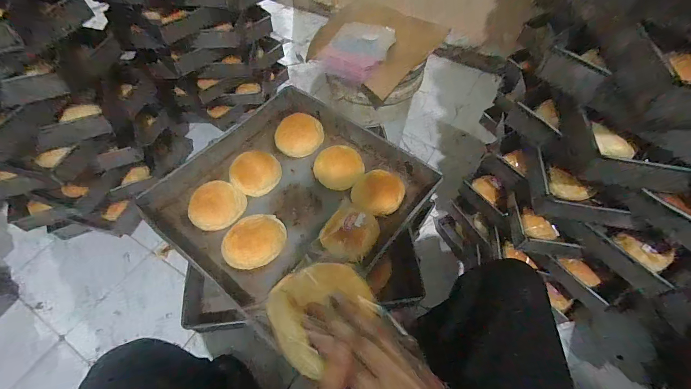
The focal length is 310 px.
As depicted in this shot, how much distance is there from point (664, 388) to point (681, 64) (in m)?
0.835

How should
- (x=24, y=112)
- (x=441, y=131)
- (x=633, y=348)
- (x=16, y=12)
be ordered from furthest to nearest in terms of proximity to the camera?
(x=441, y=131) → (x=633, y=348) → (x=24, y=112) → (x=16, y=12)

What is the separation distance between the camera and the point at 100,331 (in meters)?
0.853

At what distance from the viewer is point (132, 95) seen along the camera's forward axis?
0.922m

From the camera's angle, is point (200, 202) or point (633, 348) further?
point (633, 348)

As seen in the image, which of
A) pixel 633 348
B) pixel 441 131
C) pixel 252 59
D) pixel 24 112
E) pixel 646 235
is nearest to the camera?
pixel 646 235

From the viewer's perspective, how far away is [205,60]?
105.5cm

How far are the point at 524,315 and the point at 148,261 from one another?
99.7 centimetres

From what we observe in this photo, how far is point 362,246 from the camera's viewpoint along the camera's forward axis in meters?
0.530

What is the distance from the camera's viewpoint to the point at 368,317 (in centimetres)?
27.8

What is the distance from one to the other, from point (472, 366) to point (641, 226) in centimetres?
38.8

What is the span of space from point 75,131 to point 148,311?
0.514 meters

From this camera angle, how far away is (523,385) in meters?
0.443

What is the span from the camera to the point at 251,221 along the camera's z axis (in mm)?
553

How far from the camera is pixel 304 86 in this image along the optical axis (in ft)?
4.524

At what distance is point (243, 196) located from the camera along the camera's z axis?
1.976 feet

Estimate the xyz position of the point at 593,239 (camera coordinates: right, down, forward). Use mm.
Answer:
(491, 89, 621)

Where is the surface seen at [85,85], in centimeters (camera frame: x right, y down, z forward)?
(-63.5, -26.5, 76.6)

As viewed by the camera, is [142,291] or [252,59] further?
[252,59]

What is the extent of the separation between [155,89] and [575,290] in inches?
51.64

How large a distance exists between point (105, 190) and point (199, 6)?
61.0 centimetres

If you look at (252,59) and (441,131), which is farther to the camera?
(441,131)

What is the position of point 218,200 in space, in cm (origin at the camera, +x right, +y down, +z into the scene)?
(-23.4, 1.1, 58.1)
